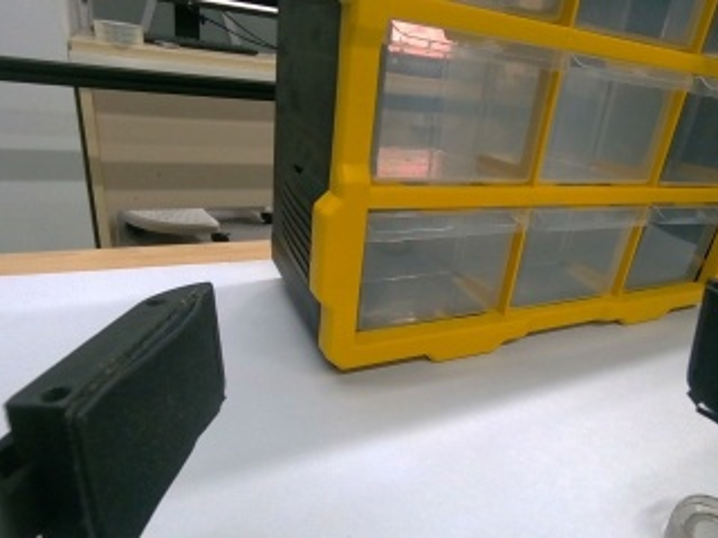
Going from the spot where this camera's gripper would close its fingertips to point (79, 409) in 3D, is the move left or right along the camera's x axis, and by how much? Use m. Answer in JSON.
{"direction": "left", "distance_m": 0.051}

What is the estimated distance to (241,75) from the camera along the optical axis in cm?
128.1

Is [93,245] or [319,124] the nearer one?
[319,124]

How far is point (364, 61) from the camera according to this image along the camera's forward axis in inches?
8.96

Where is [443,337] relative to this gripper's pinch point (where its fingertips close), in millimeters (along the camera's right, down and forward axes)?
(35, 37, 204)

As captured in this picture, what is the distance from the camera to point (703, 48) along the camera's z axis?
1.021 feet

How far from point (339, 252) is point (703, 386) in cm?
19.4

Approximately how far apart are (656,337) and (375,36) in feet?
1.076

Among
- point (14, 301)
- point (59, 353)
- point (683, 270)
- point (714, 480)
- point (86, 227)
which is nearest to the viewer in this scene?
point (714, 480)

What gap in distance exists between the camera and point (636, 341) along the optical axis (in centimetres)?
37.0

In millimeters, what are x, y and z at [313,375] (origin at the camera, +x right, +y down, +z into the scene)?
(-27, 65, 303)

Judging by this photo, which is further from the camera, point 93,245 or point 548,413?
point 93,245

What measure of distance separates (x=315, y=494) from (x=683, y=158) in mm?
361

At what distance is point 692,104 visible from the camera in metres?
0.338

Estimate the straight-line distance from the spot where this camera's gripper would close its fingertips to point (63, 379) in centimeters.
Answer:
7.5

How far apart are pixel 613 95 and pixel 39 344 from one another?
0.396 metres

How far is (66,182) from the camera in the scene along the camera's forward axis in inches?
50.46

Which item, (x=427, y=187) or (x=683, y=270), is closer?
(x=427, y=187)

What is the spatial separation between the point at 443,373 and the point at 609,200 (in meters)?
0.171

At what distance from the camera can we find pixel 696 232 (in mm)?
405

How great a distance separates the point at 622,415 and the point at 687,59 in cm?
24.0

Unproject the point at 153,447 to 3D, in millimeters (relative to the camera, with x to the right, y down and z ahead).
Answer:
(-28, 25, 70)

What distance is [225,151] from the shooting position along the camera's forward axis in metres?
1.448

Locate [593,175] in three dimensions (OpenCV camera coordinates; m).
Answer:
(0.165, -0.066, 0.329)

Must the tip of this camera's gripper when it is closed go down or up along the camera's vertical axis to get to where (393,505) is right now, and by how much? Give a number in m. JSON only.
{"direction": "down", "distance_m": 0.100}

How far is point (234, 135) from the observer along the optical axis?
1439 mm

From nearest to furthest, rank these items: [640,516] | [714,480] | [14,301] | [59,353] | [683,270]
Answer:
[640,516] → [714,480] → [59,353] → [14,301] → [683,270]
